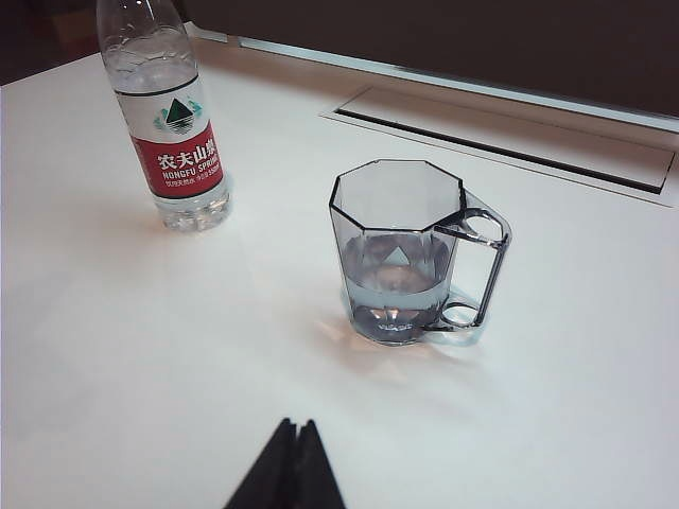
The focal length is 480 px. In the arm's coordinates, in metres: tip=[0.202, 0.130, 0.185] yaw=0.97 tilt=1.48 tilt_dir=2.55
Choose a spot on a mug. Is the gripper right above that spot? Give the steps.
Mug: pixel (408, 249)
Spot straight below the gripper: below the picture
Offset right in the picture: about 0.039 m
Offset up in the picture: about 0.160 m
Picture right, in the arm's axes = (cos(yaw), sin(yaw)) = (cos(0.97), sin(0.97)) = (0.565, 0.825)
Picture up, in the arm's axes = (-sin(yaw), cos(yaw)) = (-0.825, 0.565)
Move = offset right * picture right + offset up * picture up = 0.039 * (0.565, 0.825) + 0.160 * (-0.825, 0.565) = (-0.110, 0.123) m
Target = tip + move = (0.202, 0.130) + (-0.110, 0.123) = (0.092, 0.253) m
Distance to move = sqrt((-0.110)^2 + 0.123^2) = 0.165 m
Lined up (within 0.02 m)? 0.165 >= 0.02, so no
